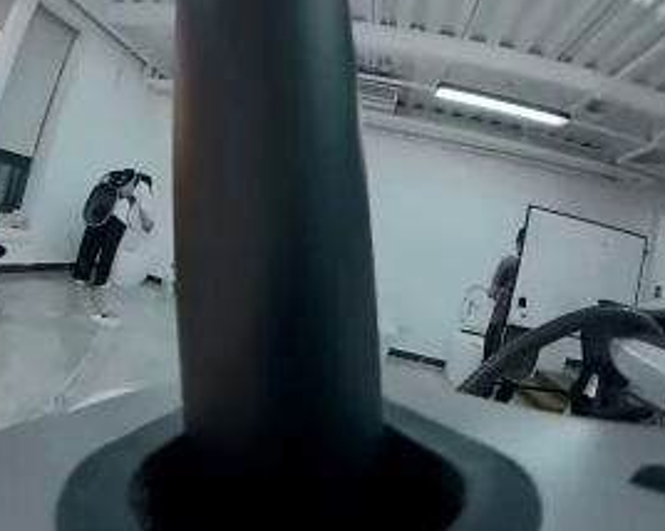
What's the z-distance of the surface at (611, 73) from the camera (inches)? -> Along the camera's viewing axis, the surface at (611, 73) is 92.3 inches out.
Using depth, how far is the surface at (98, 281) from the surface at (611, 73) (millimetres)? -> Between the surface at (98, 281) and the surface at (611, 73), the distance is 4964 millimetres.
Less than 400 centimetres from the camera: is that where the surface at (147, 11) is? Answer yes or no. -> yes
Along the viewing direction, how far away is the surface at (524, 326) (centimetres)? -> The distance from the camera to the surface at (524, 326) is 262.2 centimetres.
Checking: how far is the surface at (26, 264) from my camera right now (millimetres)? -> Measured from the camera, the surface at (26, 264) is 3024 millimetres away.
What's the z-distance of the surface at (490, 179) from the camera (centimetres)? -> From the viewpoint of this photo, the surface at (490, 179) is 401.3 centimetres away.
